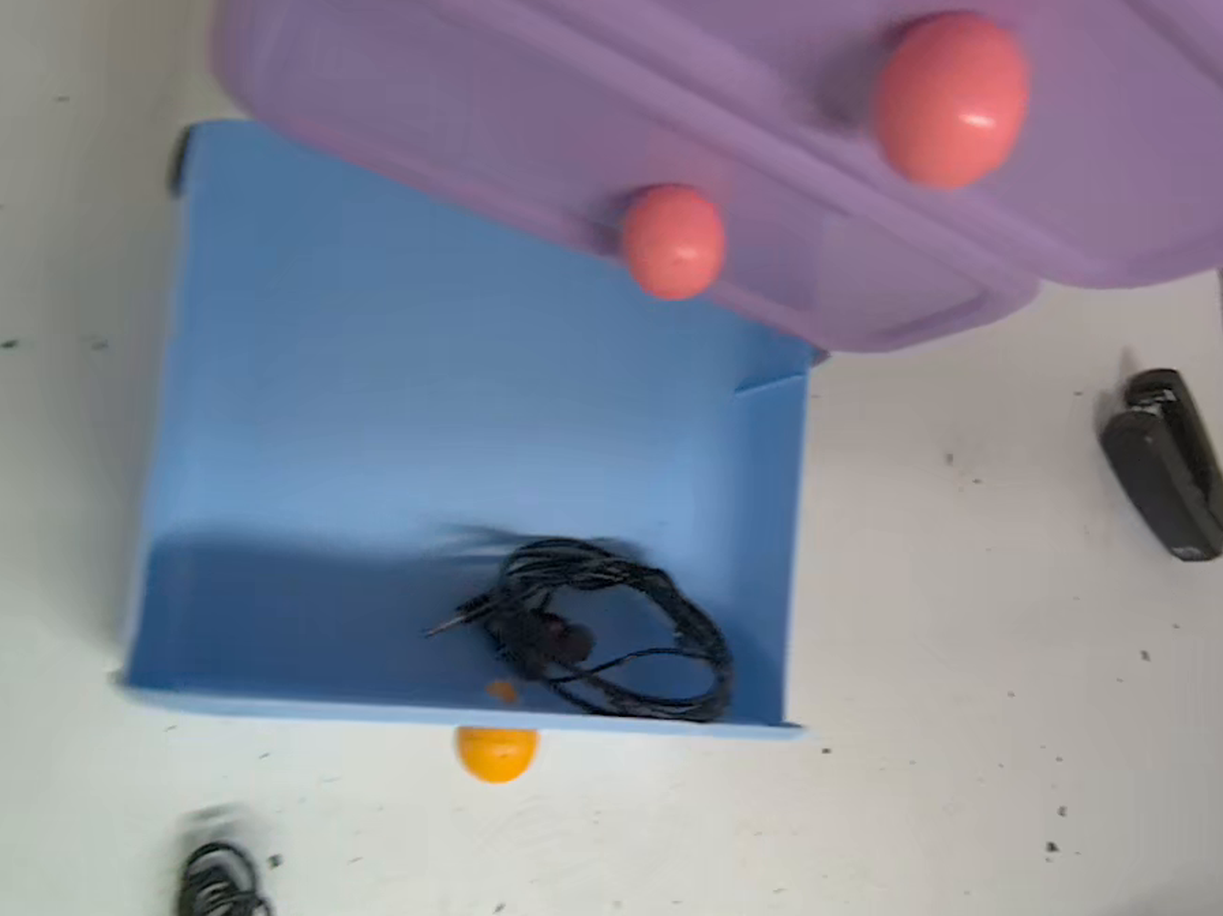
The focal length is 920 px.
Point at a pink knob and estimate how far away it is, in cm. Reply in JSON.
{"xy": [952, 87], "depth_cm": 14.1}
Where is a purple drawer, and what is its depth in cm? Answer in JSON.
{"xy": [379, 53], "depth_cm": 16.8}
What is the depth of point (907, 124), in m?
0.147
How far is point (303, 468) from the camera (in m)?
0.271
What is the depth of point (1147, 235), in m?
0.194
